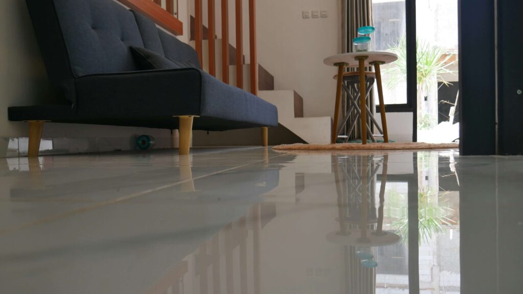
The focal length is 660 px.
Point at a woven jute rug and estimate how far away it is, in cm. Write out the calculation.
Location: (366, 147)
Edge pixels: (272, 147), (457, 145)
Apparent size = sqrt((457 - 272)^2 + (147 - 145)^2) = 185 px
True size ≈ 123.7 cm
Distance = focal length * true size / apparent size = 660 * 123.7 / 185 = 441.3 cm
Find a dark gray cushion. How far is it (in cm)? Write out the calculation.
Location: (151, 60)
Edge pixels: (131, 51), (183, 67)
Apparent size = sqrt((183 - 131)^2 + (67 - 51)^2) = 54 px
True size ≈ 38.3 cm
Distance = focal length * true size / apparent size = 660 * 38.3 / 54 = 468.1 cm
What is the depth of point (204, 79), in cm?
396.2
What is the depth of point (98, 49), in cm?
425.1
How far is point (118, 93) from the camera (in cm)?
399.9
